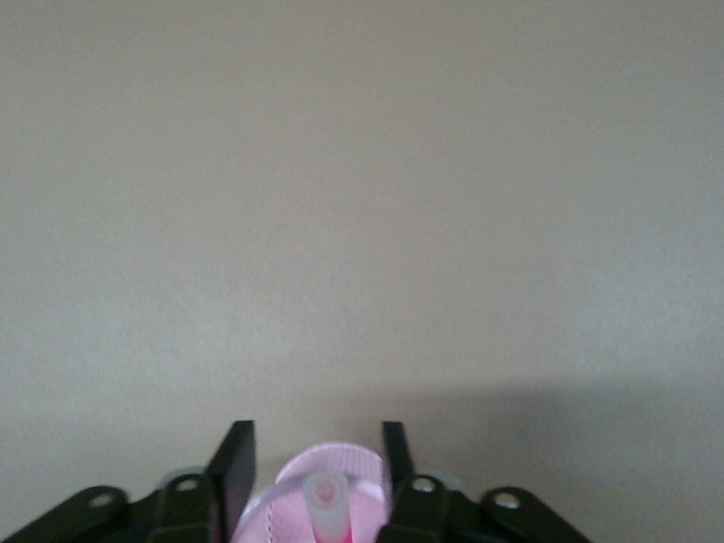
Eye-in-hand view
Q1. vertical offset of the pink marker at (333, 532) from the tool axis in the gripper's frame? Answer in mm.
A1. Go 14mm down.

Q2. What side-to-side motion aligns the claw with the pink marker at (333, 532)? Answer in mm.
A2. Looks like 6mm right.

